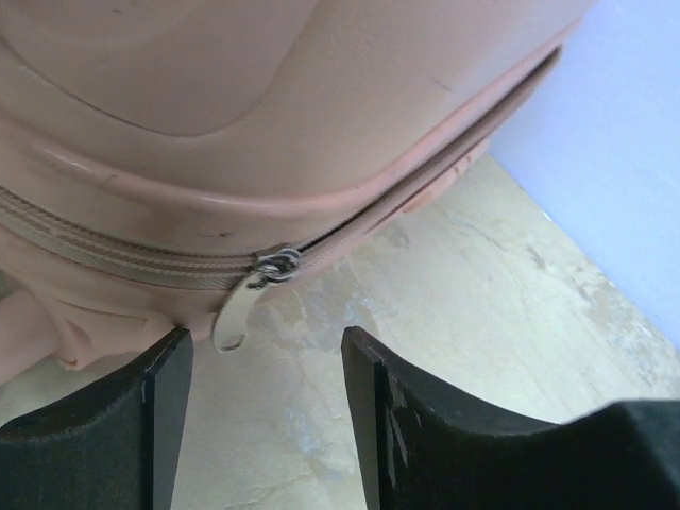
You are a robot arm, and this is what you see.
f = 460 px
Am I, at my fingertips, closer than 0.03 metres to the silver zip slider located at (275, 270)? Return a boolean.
false
